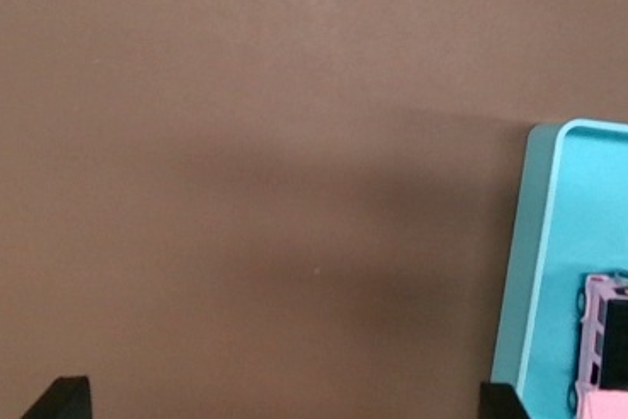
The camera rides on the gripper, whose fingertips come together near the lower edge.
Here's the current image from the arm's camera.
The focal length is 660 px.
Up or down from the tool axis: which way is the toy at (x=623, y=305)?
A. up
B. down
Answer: B.
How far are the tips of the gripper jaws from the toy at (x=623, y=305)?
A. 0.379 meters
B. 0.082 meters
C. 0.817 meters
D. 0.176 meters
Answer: A.
